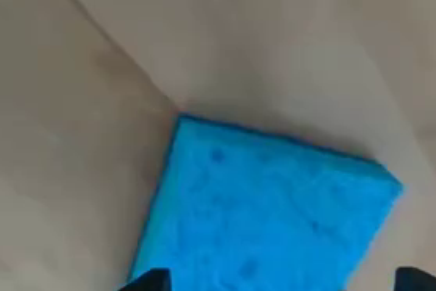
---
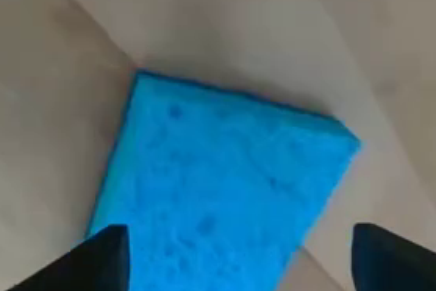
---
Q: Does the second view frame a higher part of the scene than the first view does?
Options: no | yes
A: no
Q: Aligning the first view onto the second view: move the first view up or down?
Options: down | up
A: up
